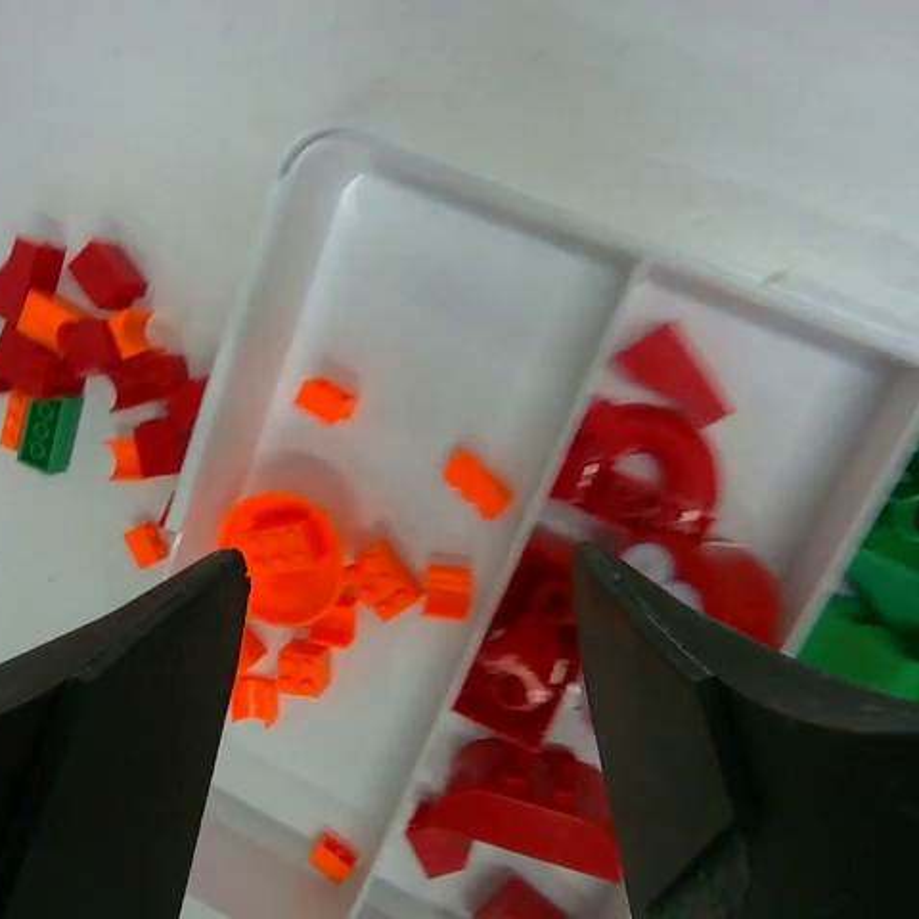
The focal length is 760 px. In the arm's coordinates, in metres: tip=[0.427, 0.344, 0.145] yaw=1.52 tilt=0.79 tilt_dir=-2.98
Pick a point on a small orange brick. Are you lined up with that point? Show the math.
Small orange brick: pixel (450, 582)
Where the gripper would land if it went straight down: (486, 491)
Offset right in the picture ~ -0.012 m
Offset up in the picture ~ -0.032 m
Picture right, in the arm's axes = (cos(yaw), sin(yaw)) = (cos(1.52), sin(1.52)) = (0.051, 0.999)
Picture up, in the arm's axes = (-sin(yaw), cos(yaw)) = (-0.999, 0.051)
Move = offset right * picture right + offset up * picture up = -0.012 * (0.051, 0.999) + (-0.032) * (-0.999, 0.051) = (0.031, -0.014) m
Target = tip + move = (0.427, 0.344) + (0.031, -0.014) = (0.458, 0.330) m
Length of the move = sqrt(0.031**2 + (-0.014)**2) = 0.034 m
Lined up (within 0.02 m)? 0.034 >= 0.02, so no
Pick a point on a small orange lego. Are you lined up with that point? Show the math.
Small orange lego: pixel (336, 860)
Where the gripper would land if it went straight down: (486, 491)
Offset right in the picture ~ -0.061 m
Offset up in the picture ~ -0.146 m
Picture right, in the arm's axes = (cos(yaw), sin(yaw)) = (cos(1.52), sin(1.52)) = (0.051, 0.999)
Picture up, in the arm's axes = (-sin(yaw), cos(yaw)) = (-0.999, 0.051)
Move = offset right * picture right + offset up * picture up = -0.061 * (0.051, 0.999) + (-0.146) * (-0.999, 0.051) = (0.143, -0.068) m
Target = tip + move = (0.427, 0.344) + (0.143, -0.068) = (0.570, 0.276) m
Length of the move = sqrt(0.143**2 + (-0.068)**2) = 0.158 m
Lined up (within 0.02 m)? 0.158 >= 0.02, so no
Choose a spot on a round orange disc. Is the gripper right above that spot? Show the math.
Round orange disc: pixel (288, 540)
Where the gripper would land if it went straight down: (486, 491)
Offset right in the picture ~ -0.064 m
Offset up in the picture ~ -0.015 m
Picture right, in the arm's axes = (cos(yaw), sin(yaw)) = (cos(1.52), sin(1.52)) = (0.051, 0.999)
Picture up, in the arm's axes = (-sin(yaw), cos(yaw)) = (-0.999, 0.051)
Move = offset right * picture right + offset up * picture up = -0.064 * (0.051, 0.999) + (-0.015) * (-0.999, 0.051) = (0.012, -0.065) m
Target = tip + move = (0.427, 0.344) + (0.012, -0.065) = (0.439, 0.279) m
Length of the move = sqrt(0.012**2 + (-0.065)**2) = 0.066 m
Lined up (within 0.02 m)? 0.066 >= 0.02, so no
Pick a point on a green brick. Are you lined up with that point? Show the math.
Green brick: pixel (50, 429)
Where the gripper would land if it went straight down: (486, 491)
Offset right in the picture ~ -0.167 m
Offset up in the picture ~ 0.021 m
Picture right, in the arm's axes = (cos(yaw), sin(yaw)) = (cos(1.52), sin(1.52)) = (0.051, 0.999)
Picture up, in the arm's axes = (-sin(yaw), cos(yaw)) = (-0.999, 0.051)
Move = offset right * picture right + offset up * picture up = -0.167 * (0.051, 0.999) + 0.021 * (-0.999, 0.051) = (-0.029, -0.166) m
Target = tip + move = (0.427, 0.344) + (-0.029, -0.166) = (0.398, 0.178) m
Length of the move = sqrt((-0.029)**2 + (-0.166)**2) = 0.169 m
Lined up (within 0.02 m)? 0.169 >= 0.02, so no
